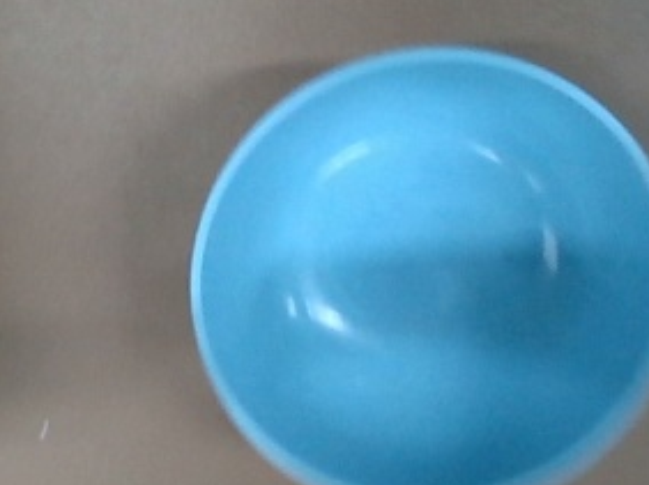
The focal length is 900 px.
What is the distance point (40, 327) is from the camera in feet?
0.986

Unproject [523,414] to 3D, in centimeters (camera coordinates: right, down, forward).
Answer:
(6.1, 5.4, 28.1)

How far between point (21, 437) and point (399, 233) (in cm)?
15.1

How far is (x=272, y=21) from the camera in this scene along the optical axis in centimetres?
28.0

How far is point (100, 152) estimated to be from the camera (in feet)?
0.942

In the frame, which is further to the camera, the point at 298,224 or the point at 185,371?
the point at 185,371

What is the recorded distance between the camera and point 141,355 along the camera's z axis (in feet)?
0.997

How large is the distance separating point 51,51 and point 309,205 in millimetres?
96

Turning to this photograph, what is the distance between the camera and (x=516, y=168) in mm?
281

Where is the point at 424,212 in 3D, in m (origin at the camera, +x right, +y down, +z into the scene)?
(0.031, -0.010, 0.288)

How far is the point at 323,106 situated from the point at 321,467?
105 millimetres

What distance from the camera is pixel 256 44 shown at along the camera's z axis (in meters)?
0.281

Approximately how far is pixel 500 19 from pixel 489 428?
0.420ft

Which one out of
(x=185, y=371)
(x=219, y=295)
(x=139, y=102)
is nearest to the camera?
(x=219, y=295)

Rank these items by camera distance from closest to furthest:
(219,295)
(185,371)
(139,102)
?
(219,295), (139,102), (185,371)

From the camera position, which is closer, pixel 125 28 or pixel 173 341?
pixel 125 28

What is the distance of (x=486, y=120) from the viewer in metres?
0.270

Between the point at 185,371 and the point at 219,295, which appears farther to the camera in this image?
the point at 185,371

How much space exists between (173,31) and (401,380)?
0.134m

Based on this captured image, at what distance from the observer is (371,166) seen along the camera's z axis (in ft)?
0.929

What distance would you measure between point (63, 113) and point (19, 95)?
15 millimetres

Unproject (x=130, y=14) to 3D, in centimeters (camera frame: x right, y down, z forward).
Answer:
(-6.1, -7.2, 27.7)

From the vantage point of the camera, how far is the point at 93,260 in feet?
0.970
